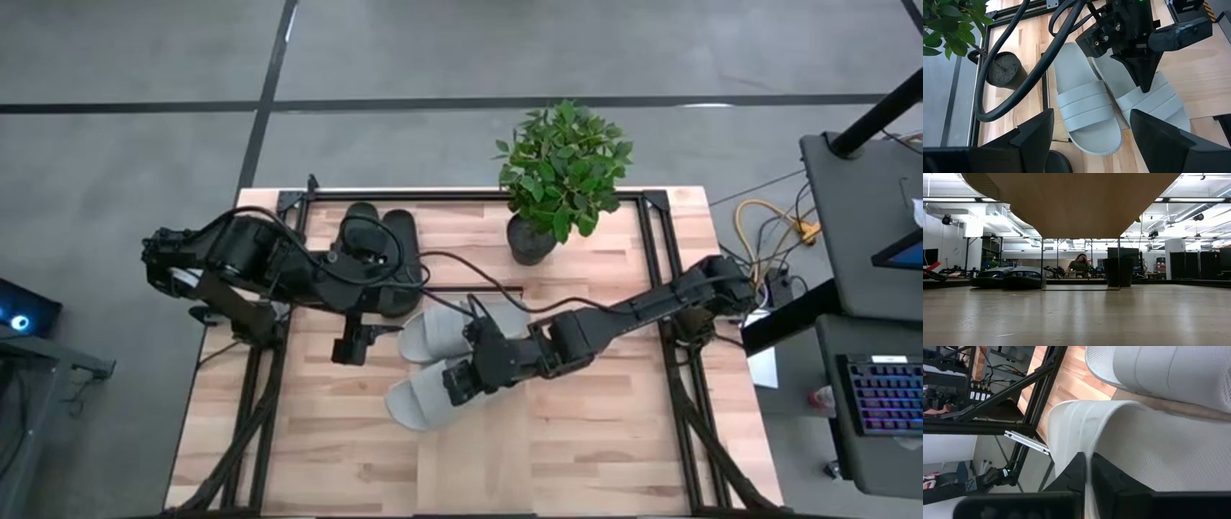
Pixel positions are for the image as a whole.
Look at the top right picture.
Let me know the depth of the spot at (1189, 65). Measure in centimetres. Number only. 32.8
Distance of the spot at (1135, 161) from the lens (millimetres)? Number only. 418
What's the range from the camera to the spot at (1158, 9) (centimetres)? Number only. 56.9
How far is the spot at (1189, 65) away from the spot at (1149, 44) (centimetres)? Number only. 21.0
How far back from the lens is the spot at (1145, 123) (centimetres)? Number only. 8.6
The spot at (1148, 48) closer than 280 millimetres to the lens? yes
